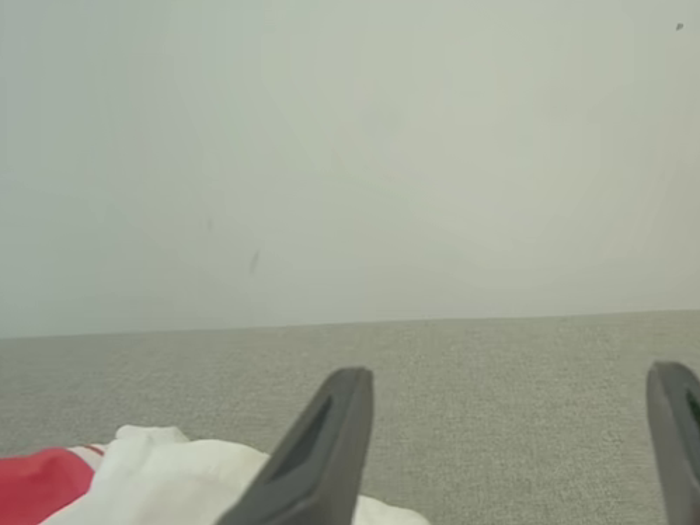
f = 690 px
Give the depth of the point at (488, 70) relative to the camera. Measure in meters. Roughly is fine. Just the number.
0.60
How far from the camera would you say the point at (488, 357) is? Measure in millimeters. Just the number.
420
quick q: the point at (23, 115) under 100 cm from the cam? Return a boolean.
True
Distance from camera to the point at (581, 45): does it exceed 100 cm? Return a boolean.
False
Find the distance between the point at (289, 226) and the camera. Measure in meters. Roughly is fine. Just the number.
0.66
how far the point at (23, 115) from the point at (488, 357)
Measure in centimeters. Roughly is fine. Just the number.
45
